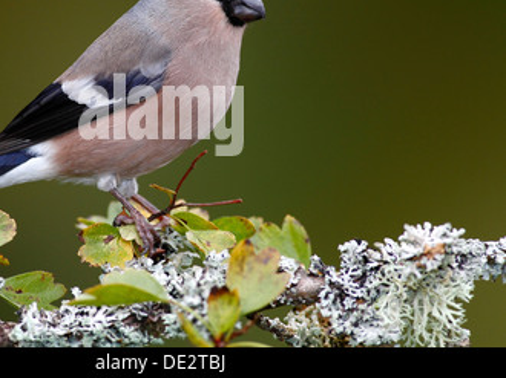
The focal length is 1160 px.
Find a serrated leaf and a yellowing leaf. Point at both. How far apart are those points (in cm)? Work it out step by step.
Serrated leaf: pixel (123, 290), depth ~ 36.3 cm
Yellowing leaf: pixel (255, 276), depth ~ 36.8 cm
Difference across the image ~ 4.2 cm
Depth difference = 36.8 - 36.3 = 0.5 cm
Distance = sqrt(difference across the image**2 + depth difference**2) = sqrt(4.2**2 + 0.5**2) = 4.2 cm
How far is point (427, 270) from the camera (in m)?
0.404
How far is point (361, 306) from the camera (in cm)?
41.4
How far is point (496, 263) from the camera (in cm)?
41.6
